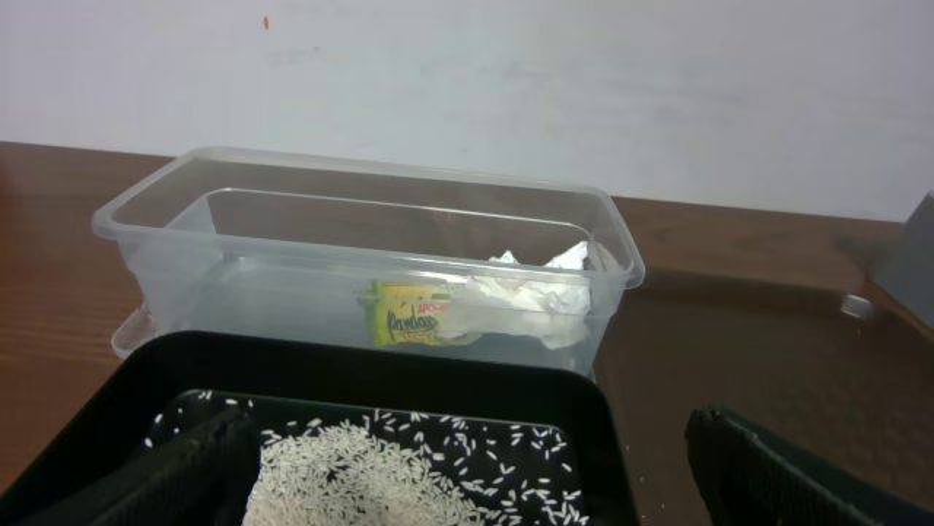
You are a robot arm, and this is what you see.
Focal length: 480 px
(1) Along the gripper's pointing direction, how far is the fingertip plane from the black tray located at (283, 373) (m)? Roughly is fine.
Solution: 0.16
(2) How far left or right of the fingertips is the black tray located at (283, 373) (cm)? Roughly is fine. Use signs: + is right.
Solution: -11
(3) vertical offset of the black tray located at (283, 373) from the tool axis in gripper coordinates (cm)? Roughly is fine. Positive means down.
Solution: 12
